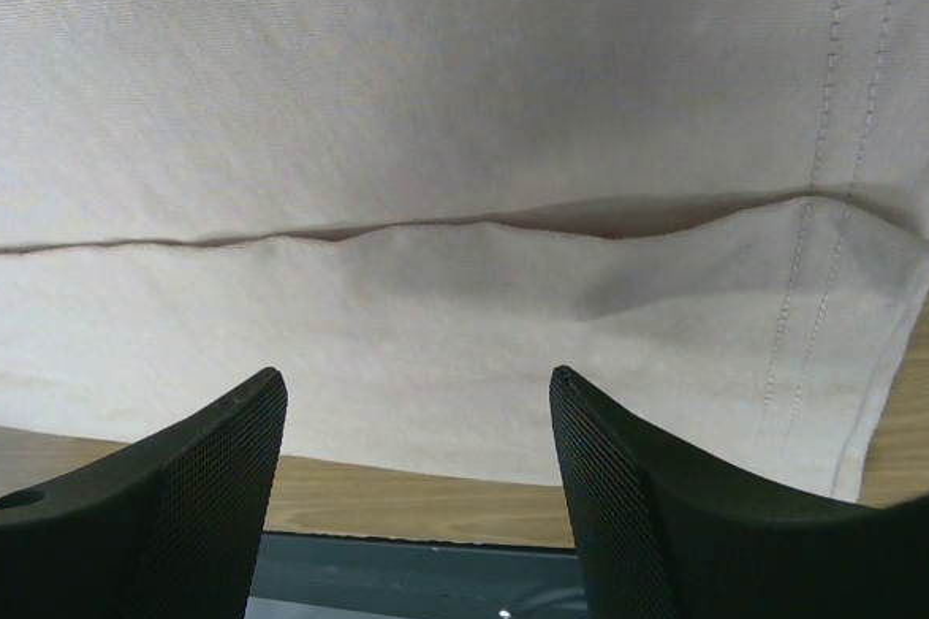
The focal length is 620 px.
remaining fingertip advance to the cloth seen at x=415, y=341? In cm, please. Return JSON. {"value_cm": 3.2}
